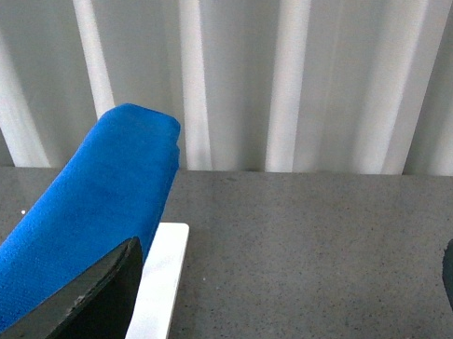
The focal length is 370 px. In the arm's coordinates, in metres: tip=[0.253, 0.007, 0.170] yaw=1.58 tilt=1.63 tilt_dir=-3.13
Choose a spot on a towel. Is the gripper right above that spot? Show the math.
Towel: at (79, 227)
Spot straight below the gripper: below the picture
Offset right in the picture: about -0.130 m
Offset up in the picture: about 0.137 m
Picture right, in the arm's axes = (cos(yaw), sin(yaw)) = (cos(1.58), sin(1.58)) = (-0.009, 1.000)
Picture up, in the arm's axes = (-sin(yaw), cos(yaw)) = (-1.000, -0.009)
Move = offset right * picture right + offset up * picture up = -0.130 * (-0.009, 1.000) + 0.137 * (-1.000, -0.009) = (-0.136, -0.131) m
Target = tip + move = (0.253, 0.007) + (-0.136, -0.131) = (0.117, -0.124) m
Distance to move = sqrt((-0.136)^2 + (-0.131)^2) = 0.189 m
Lined up (within 0.02 m)? 0.189 >= 0.02, so no
